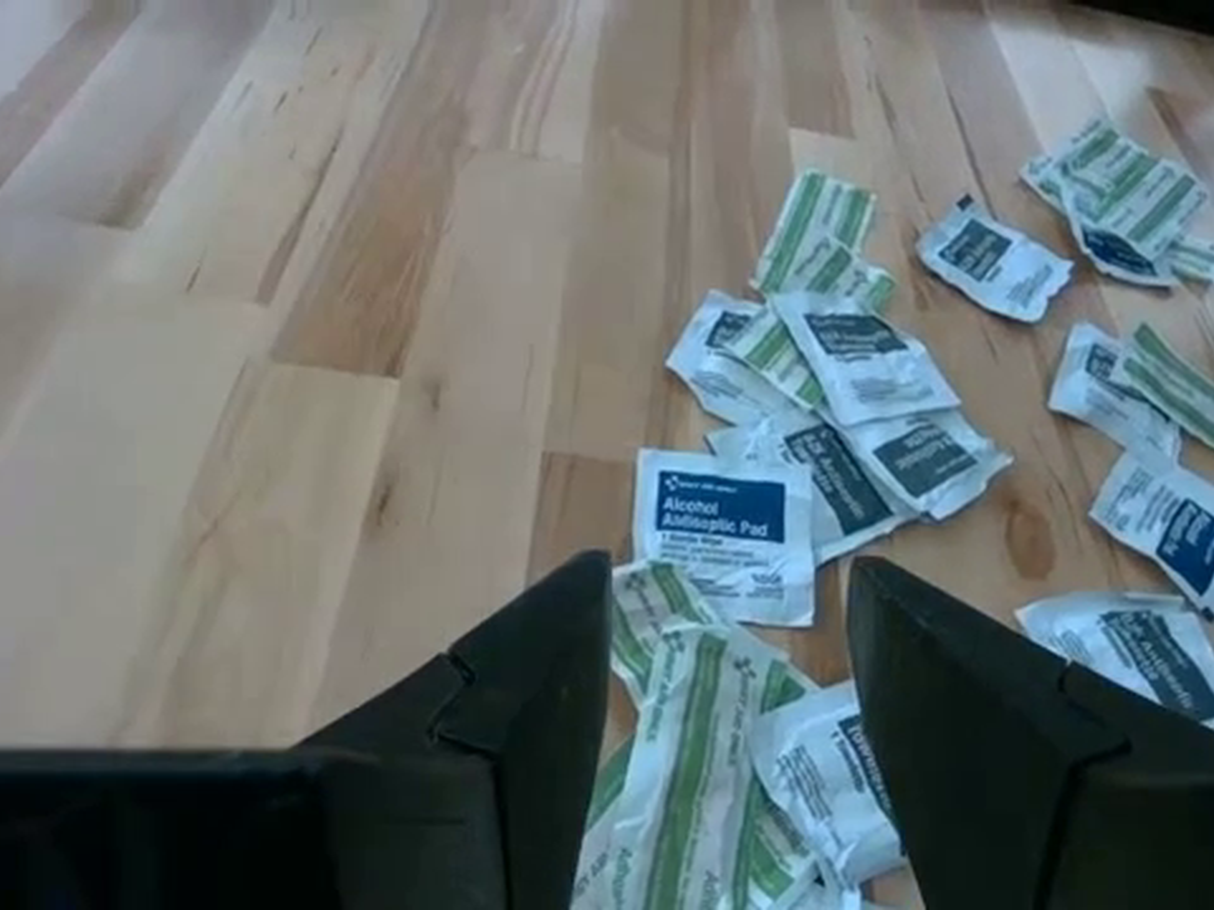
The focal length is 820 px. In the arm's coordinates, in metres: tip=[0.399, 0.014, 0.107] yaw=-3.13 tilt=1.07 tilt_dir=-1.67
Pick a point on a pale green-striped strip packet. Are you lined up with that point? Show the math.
Pale green-striped strip packet: at (676, 734)
Spot straight below the gripper: (634, 825)
Gap right in the image: about 0.008 m
Gap up in the image: about 0.019 m
Image right, in the arm's axes = (cos(yaw), sin(yaw)) = (cos(-3.13), sin(-3.13)) = (-1.000, -0.012)
Image up, in the arm's axes = (-sin(yaw), cos(yaw)) = (0.012, -1.000)
Move = gap right * image right + gap up * image up = 0.008 * (-1.000, -0.012) + 0.019 * (0.012, -1.000) = (-0.008, -0.019) m
Target = tip + move = (0.399, 0.014) + (-0.008, -0.019) = (0.391, -0.005) m
Length of the move = sqrt((-0.008)^2 + (-0.019)^2) = 0.021 m
Lined up (within 0.02 m)? 0.021 >= 0.02, so no
